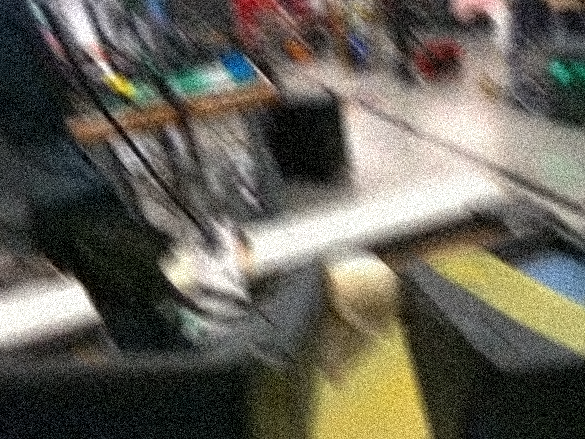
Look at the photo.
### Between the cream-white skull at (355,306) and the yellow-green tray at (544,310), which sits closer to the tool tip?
The cream-white skull

